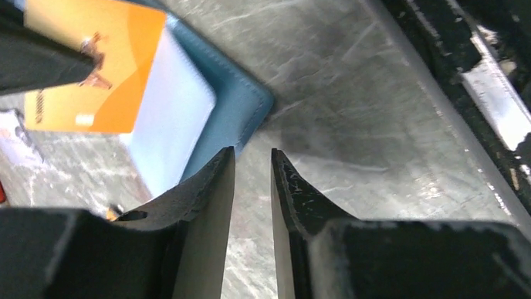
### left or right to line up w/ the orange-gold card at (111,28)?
left

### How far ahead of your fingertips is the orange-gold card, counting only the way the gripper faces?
about 0.044 m

